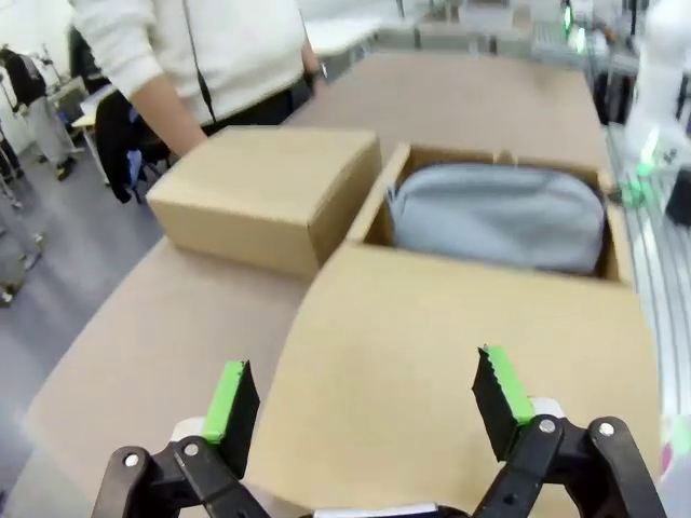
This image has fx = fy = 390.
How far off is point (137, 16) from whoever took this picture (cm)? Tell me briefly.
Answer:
Roughly 49 cm from the viewpoint.
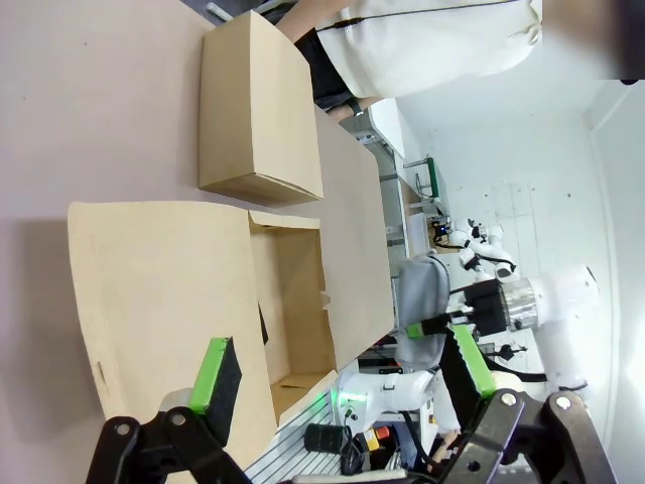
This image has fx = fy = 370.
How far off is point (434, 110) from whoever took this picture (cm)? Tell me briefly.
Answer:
Roughly 312 cm from the viewpoint.
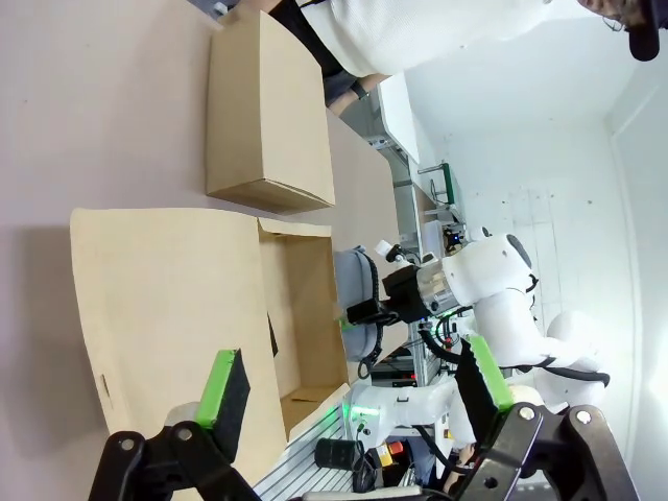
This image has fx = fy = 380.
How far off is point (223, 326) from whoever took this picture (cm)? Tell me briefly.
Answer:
Roughly 31 cm from the viewpoint.
